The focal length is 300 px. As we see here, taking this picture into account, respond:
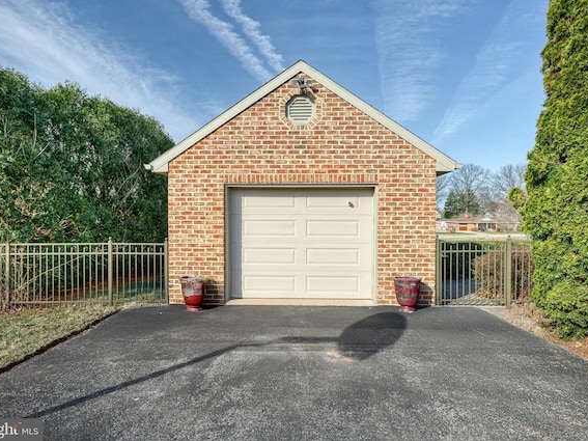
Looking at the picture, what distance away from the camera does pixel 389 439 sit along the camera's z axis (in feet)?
7.98

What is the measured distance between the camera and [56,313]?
5875 mm

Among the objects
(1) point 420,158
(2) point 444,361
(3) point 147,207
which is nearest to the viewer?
(2) point 444,361

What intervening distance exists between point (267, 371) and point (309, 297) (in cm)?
304

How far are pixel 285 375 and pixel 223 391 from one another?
71cm

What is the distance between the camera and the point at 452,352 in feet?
13.2

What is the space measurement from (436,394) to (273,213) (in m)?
4.41

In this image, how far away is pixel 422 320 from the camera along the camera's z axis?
530cm

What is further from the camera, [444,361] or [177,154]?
[177,154]

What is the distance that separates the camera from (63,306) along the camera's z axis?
637 centimetres

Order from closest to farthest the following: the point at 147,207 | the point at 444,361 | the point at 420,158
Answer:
the point at 444,361 → the point at 420,158 → the point at 147,207

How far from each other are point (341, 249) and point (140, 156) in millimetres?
7854

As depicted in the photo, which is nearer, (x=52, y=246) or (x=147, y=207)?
(x=52, y=246)

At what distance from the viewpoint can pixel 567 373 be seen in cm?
344

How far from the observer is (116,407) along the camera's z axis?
115 inches

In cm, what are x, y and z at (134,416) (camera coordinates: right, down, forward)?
(-146, 180, 278)

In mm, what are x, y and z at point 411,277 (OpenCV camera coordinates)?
(2325, 1125, 5827)

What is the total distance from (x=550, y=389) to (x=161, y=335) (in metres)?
5.08

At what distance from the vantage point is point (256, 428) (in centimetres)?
259

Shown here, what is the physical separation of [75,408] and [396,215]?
5624 mm

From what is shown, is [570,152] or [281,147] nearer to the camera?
[570,152]

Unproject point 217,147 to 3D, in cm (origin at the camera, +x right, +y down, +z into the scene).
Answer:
(-161, -154, 635)

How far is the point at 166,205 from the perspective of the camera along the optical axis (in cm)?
1101
